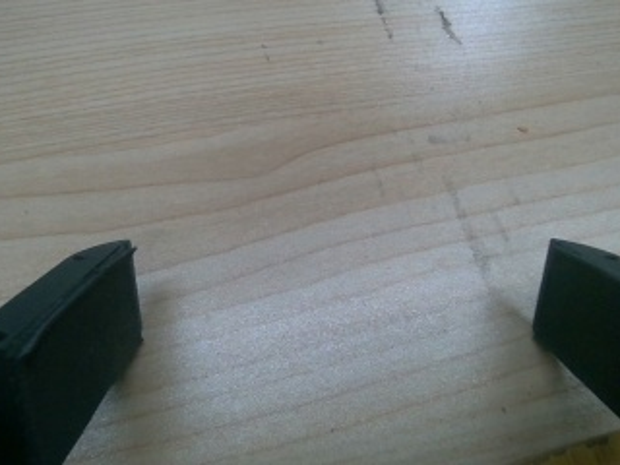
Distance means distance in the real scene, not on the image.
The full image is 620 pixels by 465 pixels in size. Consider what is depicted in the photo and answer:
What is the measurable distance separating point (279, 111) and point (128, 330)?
7.7cm

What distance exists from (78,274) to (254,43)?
0.103m

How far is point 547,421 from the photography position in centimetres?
9.0

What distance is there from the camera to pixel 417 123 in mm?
126

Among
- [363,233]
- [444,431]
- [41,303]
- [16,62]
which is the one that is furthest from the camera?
[16,62]

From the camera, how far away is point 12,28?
141mm

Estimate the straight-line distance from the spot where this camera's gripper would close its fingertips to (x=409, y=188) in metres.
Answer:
0.029

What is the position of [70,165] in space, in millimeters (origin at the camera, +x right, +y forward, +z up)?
(-68, 116, 19)

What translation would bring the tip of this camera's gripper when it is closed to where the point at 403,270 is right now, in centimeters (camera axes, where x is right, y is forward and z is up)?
(1.8, -0.9, -0.2)

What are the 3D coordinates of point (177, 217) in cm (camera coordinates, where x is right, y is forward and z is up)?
(-3.5, 11.0, 0.4)

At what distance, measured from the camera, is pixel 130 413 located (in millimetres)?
88

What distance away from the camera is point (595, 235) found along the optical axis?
111mm

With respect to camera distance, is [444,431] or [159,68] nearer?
[444,431]

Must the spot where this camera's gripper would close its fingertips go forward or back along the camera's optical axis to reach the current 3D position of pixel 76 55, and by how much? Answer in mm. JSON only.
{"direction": "forward", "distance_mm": 22}

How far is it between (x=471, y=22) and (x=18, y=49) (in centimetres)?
15.5

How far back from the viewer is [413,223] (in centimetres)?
11.1

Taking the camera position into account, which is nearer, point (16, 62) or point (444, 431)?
point (444, 431)

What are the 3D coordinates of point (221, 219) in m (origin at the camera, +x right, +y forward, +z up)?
(-0.023, 0.110, 0.003)

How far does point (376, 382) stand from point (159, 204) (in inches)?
2.78

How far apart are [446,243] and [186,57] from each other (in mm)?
101

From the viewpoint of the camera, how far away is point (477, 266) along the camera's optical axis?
0.106m

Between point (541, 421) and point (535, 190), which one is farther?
point (535, 190)

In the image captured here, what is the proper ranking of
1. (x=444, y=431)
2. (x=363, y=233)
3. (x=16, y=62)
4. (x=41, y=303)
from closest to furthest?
(x=41, y=303) < (x=444, y=431) < (x=363, y=233) < (x=16, y=62)

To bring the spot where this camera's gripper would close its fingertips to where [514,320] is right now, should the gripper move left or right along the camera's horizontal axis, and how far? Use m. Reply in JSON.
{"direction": "right", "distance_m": 0.043}

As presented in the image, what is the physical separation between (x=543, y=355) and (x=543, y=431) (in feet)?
0.053

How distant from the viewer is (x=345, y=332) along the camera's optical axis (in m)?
0.097

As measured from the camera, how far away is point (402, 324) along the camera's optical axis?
0.099m
